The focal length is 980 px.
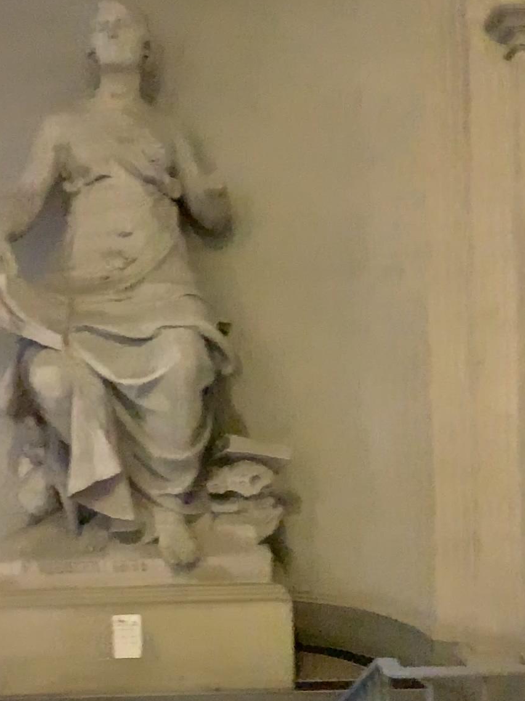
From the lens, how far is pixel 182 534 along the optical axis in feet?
16.3

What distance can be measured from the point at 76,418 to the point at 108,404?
17cm

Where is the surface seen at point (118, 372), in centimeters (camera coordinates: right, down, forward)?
(-70, 11, 470)

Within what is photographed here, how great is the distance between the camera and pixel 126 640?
4.84 metres

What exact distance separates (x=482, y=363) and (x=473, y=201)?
79 centimetres

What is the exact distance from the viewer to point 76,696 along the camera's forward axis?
4.79 m

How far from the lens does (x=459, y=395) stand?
487 cm

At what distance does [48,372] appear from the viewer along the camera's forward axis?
4731mm

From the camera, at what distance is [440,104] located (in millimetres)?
4951

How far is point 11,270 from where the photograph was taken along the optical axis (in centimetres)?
480

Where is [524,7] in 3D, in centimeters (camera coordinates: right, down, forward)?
(120, -158, 453)

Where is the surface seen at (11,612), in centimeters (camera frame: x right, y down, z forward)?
(-122, 127, 474)

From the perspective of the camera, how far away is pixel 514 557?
15.5 feet

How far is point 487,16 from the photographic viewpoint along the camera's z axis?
4719 mm

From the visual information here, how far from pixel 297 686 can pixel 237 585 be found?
0.63 metres
